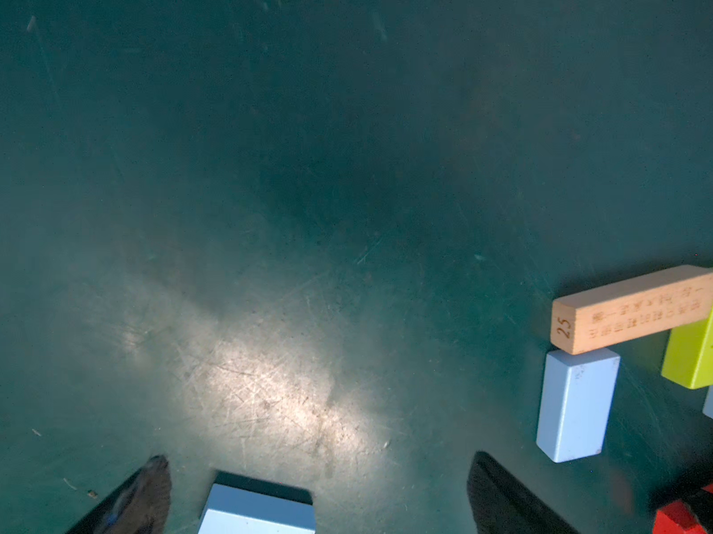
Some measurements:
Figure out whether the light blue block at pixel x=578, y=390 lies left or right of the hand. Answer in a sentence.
In the photo, the light blue block at pixel x=578, y=390 is found to the right of the gripper.

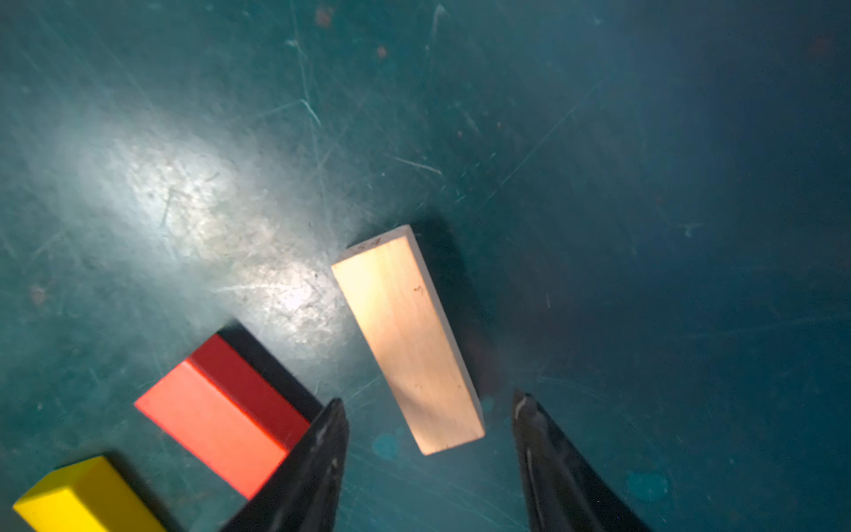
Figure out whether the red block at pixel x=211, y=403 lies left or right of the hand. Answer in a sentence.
In the photo, the red block at pixel x=211, y=403 is found to the left of the gripper.

